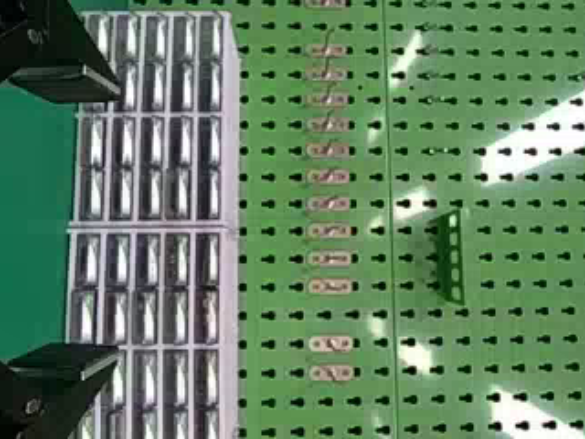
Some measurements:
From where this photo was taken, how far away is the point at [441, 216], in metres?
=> 0.712 metres.
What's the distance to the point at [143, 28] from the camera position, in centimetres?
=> 59.2 centimetres.
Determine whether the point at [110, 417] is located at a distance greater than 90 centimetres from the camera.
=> Nope.
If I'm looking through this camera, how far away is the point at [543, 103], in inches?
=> 29.3 inches.
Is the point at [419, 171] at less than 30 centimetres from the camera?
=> Nope.
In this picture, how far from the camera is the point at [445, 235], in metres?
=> 0.697 metres.
